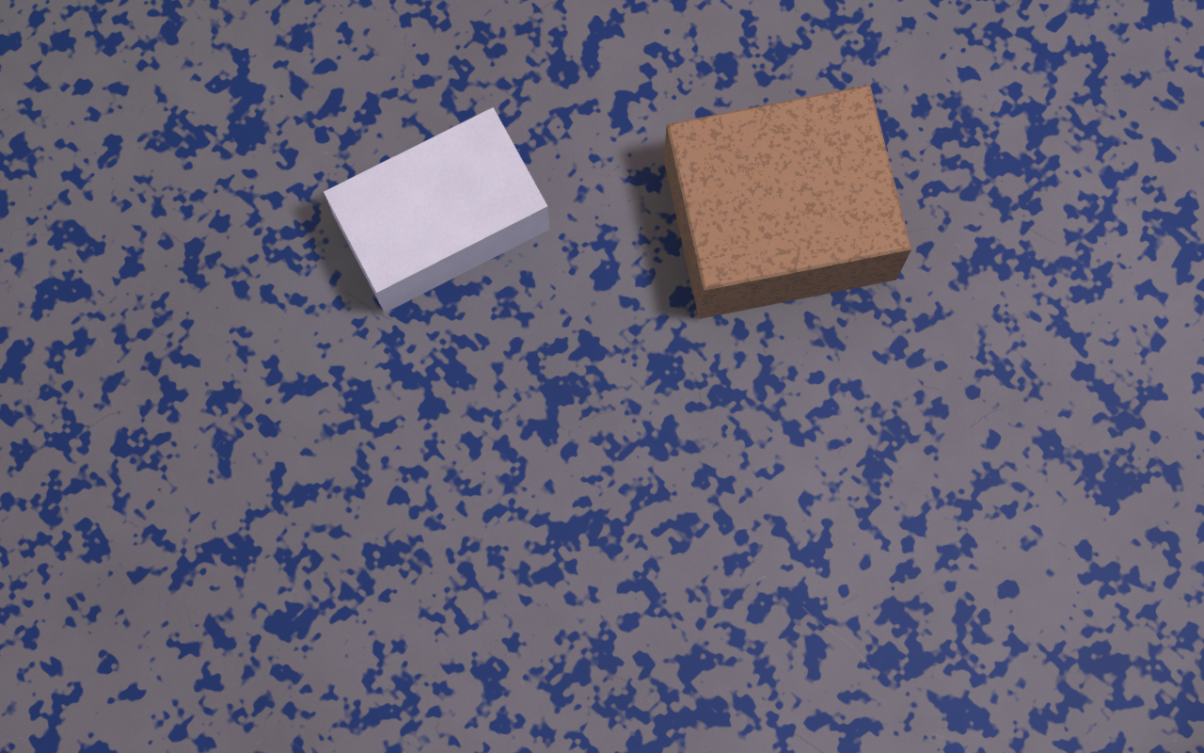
Q: So how far is point <795, 288> from the box at <785, 201> (mm)?
A: 30 millimeters
Q: Can you tell how far the block at <438, 209> is from the camera (mm)?
A: 648 millimeters
Q: At what distance from the camera does the box at <785, 201> appear (mm)?
A: 637 millimeters
Q: Estimate, in the real 3D scene, the distance from point <867, 199> to the block at <438, 209>. In mm, please.
A: 135 millimeters
Q: What is the distance between the camera and point <876, 586> (mm)?
A: 644 millimeters
Q: Depth reading at point <867, 199> (mm)?
A: 637 millimeters
Q: Distance, point <131, 673> to point <872, 493> (mm)?
A: 240 millimeters
